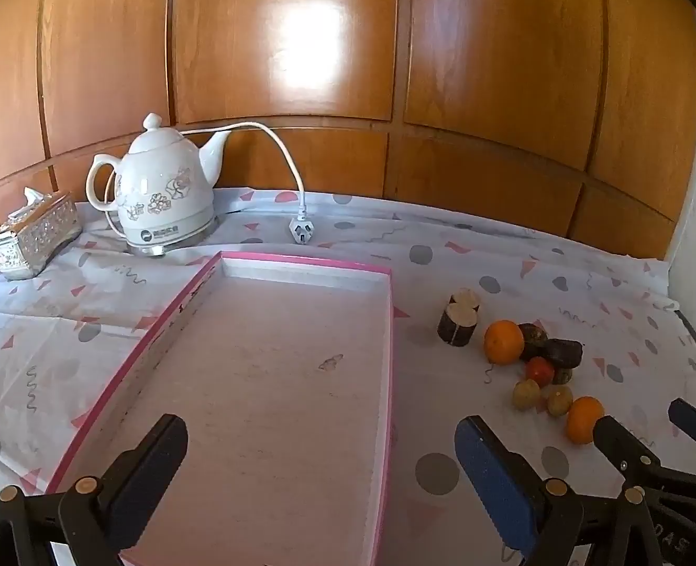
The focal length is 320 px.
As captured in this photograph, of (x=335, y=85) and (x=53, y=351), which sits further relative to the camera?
(x=335, y=85)

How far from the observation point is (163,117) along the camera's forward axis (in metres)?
0.46

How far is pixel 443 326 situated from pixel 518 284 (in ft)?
0.61

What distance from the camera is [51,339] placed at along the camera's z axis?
0.765ft

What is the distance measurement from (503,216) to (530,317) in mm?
263

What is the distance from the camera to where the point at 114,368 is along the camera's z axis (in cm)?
21.9

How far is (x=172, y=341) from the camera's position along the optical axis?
24.6 centimetres

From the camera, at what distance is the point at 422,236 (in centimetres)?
46.8

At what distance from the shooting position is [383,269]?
32.3 centimetres

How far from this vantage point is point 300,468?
169 mm

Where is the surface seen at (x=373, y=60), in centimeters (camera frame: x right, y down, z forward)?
(4.7, -34.8, 41.4)

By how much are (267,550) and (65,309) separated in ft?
1.18

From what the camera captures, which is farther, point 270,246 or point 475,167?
point 475,167

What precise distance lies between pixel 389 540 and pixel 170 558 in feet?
0.41

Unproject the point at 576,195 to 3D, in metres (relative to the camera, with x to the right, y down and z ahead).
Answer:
(0.447, -0.184, 0.497)

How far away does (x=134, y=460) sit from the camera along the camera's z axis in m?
0.06

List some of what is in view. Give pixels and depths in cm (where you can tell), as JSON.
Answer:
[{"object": "shallow pink-rimmed box", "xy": [384, 354]}, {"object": "silver tissue box", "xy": [35, 232]}, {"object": "white floral kettle", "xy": [163, 191], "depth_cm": 35.4}]

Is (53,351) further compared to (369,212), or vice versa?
(369,212)
